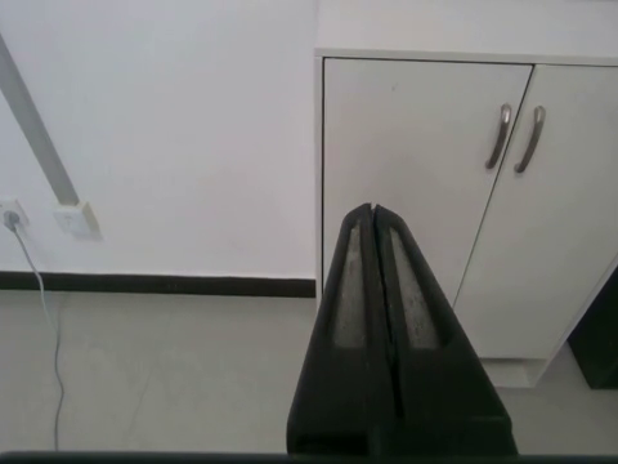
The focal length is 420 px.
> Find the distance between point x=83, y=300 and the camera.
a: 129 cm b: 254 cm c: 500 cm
a
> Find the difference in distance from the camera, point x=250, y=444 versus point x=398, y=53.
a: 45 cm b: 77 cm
a
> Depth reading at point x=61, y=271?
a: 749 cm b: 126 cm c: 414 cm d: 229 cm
b
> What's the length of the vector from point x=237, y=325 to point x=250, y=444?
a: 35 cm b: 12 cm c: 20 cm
a
